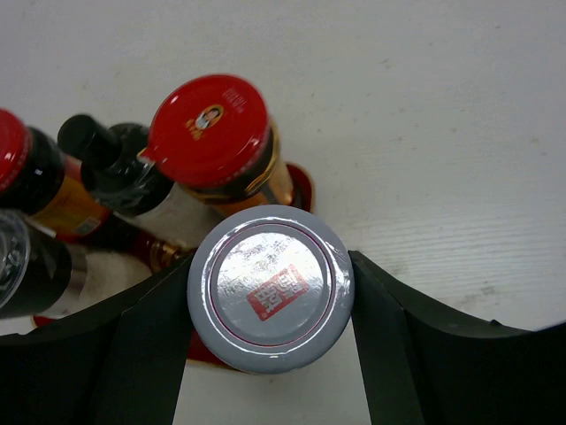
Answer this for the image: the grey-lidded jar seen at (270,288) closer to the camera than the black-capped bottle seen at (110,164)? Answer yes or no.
yes

